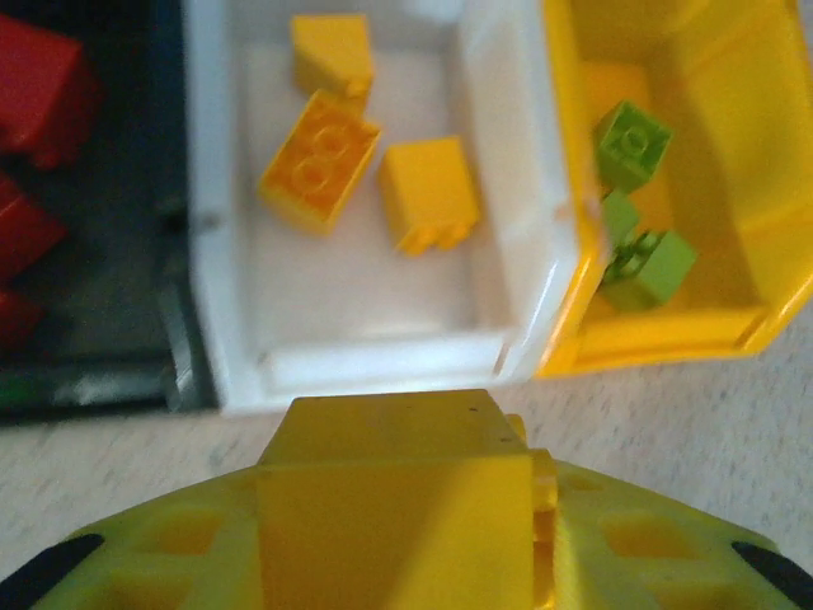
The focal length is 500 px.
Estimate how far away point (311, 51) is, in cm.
20.4
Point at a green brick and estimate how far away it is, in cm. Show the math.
Pixel: (633, 140)
Edge pixels: (605, 182), (648, 115)
Size in the image = √((648 - 605)² + (182 - 115)²) = 80 px
Physical size ≈ 3.9 cm
Distance = focal length · physical size / size in the image = 500 · 3.9 / 80 = 24.4 cm
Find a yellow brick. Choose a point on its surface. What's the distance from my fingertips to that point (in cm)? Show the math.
Where the fingertips would meet: at (413, 486), depth ≈ 9.3 cm
Yellow brick: at (424, 177), depth ≈ 20.5 cm
Forward = object depth - fingertip depth = 20.5 - 9.3 = 11.2 cm
Right of the fingertips ≈ 0.6 cm
Down from the fingertips ≈ -8.7 cm
Total distance = √(forward² + right² + down²) = √(11.2² + 0.6² + (-8.7)²) = 14.2 cm
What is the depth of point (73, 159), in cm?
20.4
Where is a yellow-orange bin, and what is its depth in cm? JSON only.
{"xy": [718, 69], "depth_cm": 23.4}
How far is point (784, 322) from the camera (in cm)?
21.6
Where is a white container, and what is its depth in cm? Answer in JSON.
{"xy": [309, 317], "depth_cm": 21.8}
